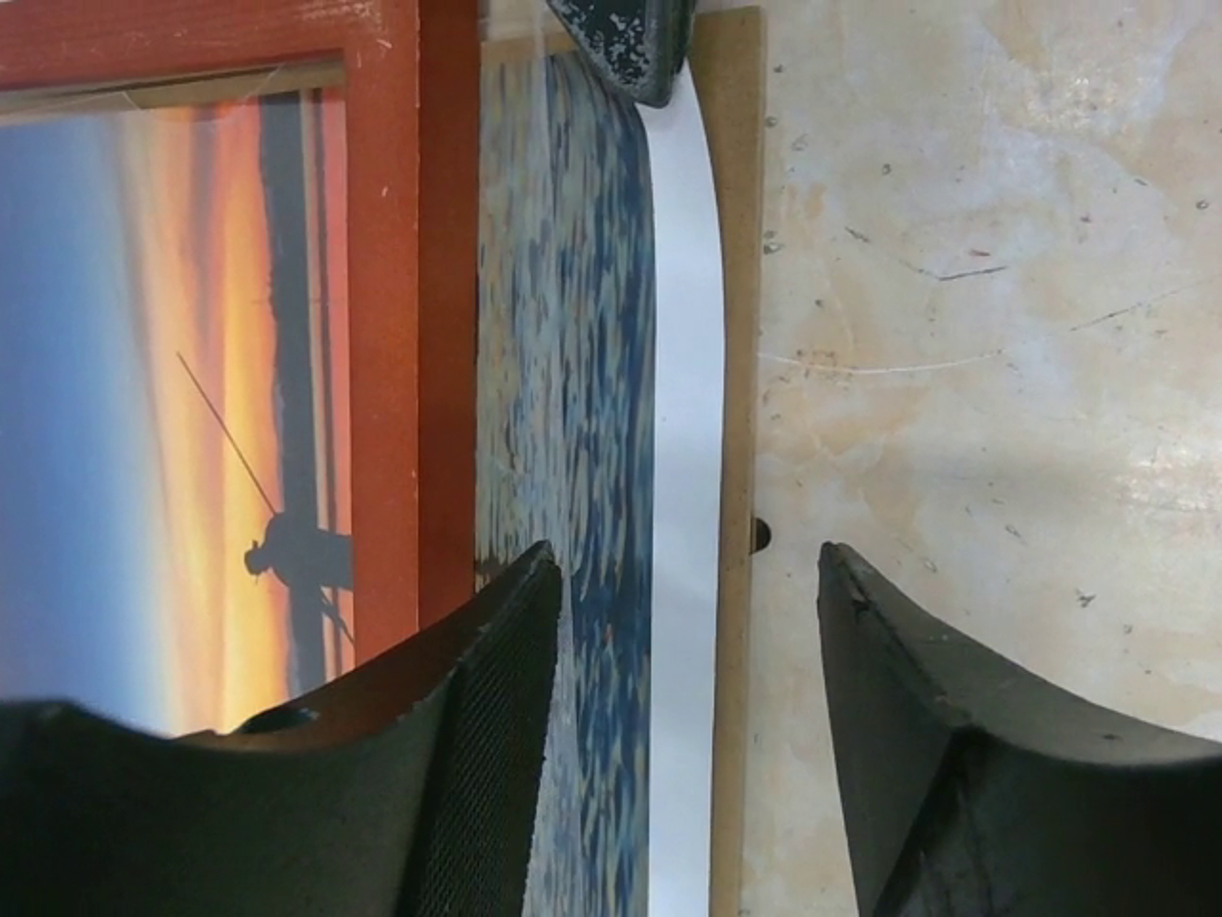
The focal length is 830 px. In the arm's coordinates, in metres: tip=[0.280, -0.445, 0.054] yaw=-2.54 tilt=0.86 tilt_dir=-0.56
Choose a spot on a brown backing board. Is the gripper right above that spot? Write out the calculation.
Brown backing board: pixel (739, 287)
Going straight down, the gripper lands at: (754, 534)
Error right in the picture ≈ -0.003 m
Error up in the picture ≈ 0.052 m
Picture right, in the arm's axes = (cos(yaw), sin(yaw)) = (cos(-2.54), sin(-2.54)) = (-0.824, -0.566)
Picture up, in the arm's axes = (-sin(yaw), cos(yaw)) = (0.566, -0.824)
Move = error right × picture right + error up × picture up = -0.003 × (-0.824, -0.566) + 0.052 × (0.566, -0.824) = (0.032, -0.041) m
Target = tip + move = (0.280, -0.445) + (0.032, -0.041) = (0.312, -0.486) m
Length of the move = √(0.032² + (-0.041)²) = 0.052 m
Lined up (within 0.02 m)? 0.052 ≥ 0.02, so no
